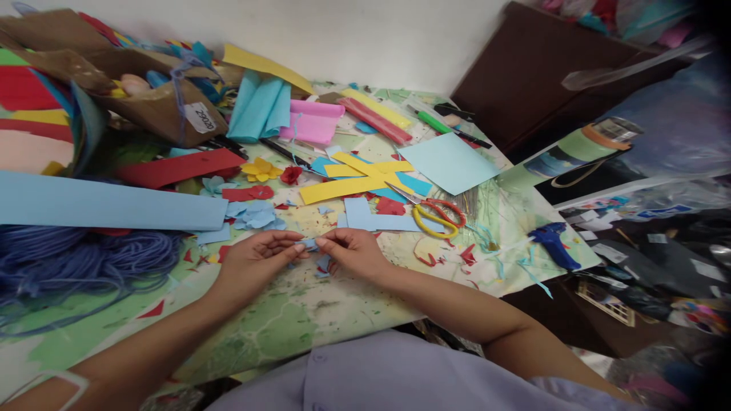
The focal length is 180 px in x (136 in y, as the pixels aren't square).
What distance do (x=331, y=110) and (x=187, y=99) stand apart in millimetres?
249

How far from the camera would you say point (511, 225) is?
15.76 inches

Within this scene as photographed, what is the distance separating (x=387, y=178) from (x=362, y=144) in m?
0.154

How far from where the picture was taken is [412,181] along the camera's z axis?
0.408m

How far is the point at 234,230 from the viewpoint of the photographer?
0.942 ft

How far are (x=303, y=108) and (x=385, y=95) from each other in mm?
359

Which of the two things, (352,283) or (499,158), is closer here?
(352,283)

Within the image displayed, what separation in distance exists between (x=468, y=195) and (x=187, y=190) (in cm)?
53.4

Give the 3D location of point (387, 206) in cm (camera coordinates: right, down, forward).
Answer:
(3.8, 0.0, 35.7)

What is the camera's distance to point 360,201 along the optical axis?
0.354 meters

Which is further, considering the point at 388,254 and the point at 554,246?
the point at 554,246

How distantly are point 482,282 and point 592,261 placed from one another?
1.011ft

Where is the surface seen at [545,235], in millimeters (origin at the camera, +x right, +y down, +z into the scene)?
(369, 79, 372)

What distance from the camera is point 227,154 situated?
1.108ft

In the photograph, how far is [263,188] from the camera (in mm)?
331

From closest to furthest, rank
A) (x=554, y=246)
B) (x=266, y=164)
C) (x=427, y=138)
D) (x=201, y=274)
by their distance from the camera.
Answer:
1. (x=201, y=274)
2. (x=266, y=164)
3. (x=554, y=246)
4. (x=427, y=138)

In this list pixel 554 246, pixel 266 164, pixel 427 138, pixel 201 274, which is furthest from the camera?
pixel 427 138

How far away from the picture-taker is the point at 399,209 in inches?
14.15

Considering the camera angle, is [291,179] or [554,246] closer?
[291,179]

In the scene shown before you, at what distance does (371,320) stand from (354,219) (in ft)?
0.654

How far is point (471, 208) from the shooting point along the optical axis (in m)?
0.402

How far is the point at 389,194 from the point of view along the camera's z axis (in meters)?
0.373

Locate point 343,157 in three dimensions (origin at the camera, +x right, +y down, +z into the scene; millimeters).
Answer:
(-54, -148, 405)
